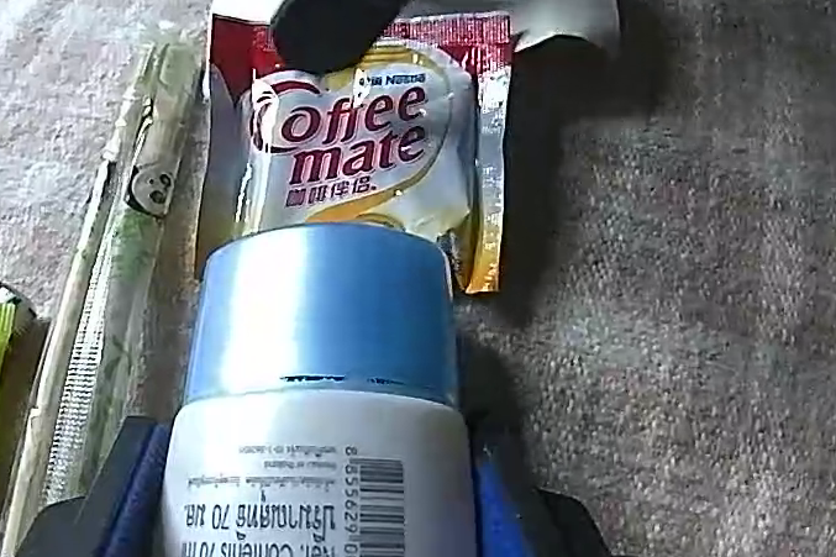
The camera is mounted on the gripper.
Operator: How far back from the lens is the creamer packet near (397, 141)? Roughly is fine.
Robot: 144 mm
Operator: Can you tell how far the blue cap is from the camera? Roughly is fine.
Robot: 104 mm
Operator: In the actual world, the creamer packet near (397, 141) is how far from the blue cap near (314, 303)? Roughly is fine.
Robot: 51 mm
